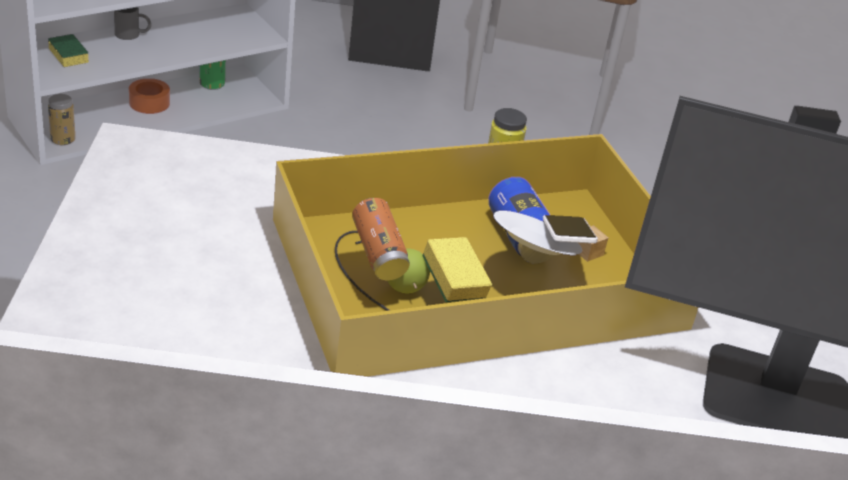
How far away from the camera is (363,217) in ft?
6.204

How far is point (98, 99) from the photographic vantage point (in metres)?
3.377

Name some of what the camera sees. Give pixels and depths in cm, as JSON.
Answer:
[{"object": "sponge", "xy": [456, 269], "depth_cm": 185.7}, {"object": "phone", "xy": [570, 229], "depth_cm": 192.0}]

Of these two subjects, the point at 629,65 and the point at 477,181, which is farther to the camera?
the point at 629,65

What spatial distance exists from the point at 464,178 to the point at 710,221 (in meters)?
0.545

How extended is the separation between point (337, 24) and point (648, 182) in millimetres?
1185

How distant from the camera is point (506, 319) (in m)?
1.801

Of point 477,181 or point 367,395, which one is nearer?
point 367,395

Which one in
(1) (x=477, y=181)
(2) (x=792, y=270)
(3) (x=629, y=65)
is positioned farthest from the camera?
(3) (x=629, y=65)

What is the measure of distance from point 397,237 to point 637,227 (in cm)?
45.9

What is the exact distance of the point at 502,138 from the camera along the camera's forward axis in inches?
83.76

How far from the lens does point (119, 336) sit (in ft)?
5.853

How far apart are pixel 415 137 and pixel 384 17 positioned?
44.2 cm

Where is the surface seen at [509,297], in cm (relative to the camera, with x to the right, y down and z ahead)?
(12.6, 8.5, 177.7)

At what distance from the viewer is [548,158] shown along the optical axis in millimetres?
2163

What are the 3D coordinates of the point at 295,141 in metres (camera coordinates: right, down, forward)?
(-0.357, -0.274, 3.358)

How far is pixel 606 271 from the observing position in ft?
6.723

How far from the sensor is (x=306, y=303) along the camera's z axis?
1882mm
